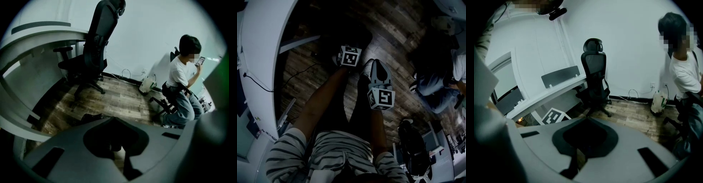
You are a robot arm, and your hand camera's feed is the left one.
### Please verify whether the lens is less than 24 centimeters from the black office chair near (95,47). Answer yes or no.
No

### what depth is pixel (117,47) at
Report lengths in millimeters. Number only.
775

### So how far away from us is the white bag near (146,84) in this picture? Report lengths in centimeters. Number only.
91.1

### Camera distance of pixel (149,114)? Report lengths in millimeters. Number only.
734

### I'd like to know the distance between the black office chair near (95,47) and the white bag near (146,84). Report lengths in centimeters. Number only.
97.3

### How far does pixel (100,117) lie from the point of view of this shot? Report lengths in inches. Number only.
12.8

